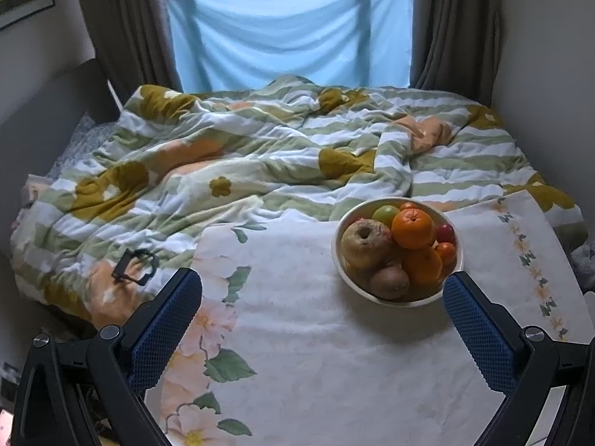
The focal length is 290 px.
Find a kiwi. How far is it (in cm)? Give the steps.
Position in the image: (389, 282)
Endpoints: (371, 293), (407, 275)
Size in the image = sqrt((407 - 371)**2 + (293 - 275)**2) = 40 px
True size ~ 5.0 cm
Depth = focal length * true size / size in the image = 290 * 5.0 / 40 = 36.2 cm
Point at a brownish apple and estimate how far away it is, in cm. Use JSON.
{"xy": [366, 242], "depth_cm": 37.2}
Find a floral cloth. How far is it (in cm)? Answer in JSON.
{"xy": [326, 362], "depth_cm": 31.5}
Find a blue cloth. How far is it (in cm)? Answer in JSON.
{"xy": [288, 28], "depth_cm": 135.0}
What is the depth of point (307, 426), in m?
0.252
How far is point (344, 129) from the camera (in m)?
1.062
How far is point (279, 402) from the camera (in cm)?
27.4
